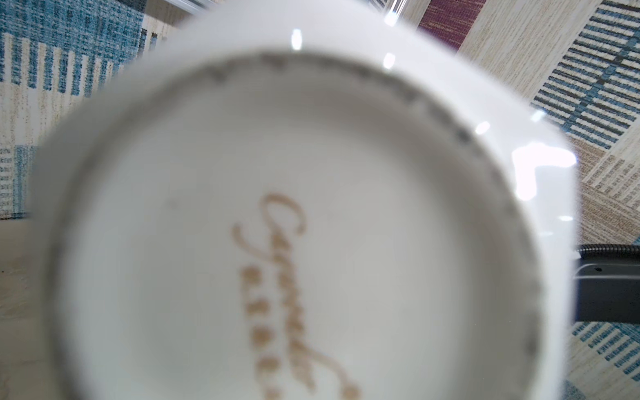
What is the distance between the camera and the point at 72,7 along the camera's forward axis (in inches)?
14.51

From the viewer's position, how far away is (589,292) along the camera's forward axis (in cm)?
25.5

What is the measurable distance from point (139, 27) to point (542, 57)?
76.1cm

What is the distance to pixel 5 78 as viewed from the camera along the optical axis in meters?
0.364

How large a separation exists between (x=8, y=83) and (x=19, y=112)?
3.8 cm

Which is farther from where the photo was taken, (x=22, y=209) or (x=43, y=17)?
(x=22, y=209)

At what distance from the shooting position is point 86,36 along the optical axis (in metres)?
0.393

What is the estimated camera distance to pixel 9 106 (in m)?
0.380

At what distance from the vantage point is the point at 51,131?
1.392 ft

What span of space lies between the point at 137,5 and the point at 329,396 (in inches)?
21.32

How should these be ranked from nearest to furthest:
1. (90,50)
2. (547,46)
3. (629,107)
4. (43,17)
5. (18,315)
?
(18,315), (43,17), (90,50), (629,107), (547,46)

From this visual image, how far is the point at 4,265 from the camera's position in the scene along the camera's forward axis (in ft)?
1.207

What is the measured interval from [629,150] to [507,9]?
365 millimetres

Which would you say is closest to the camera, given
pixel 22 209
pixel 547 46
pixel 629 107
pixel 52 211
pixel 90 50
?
pixel 52 211

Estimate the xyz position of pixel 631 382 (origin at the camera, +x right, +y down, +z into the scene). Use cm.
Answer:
(59.0, 32.2, 51.4)

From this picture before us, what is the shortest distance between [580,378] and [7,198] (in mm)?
1078

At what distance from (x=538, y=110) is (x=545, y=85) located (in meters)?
0.047

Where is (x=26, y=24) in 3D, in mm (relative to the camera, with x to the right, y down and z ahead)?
(-371, -208, 350)

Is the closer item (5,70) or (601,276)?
(601,276)

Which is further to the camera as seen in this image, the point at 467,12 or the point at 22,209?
the point at 467,12

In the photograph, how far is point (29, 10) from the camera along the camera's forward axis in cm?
34.5

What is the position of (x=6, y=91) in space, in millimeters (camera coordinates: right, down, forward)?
(-418, -136, 370)

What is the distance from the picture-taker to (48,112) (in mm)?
411
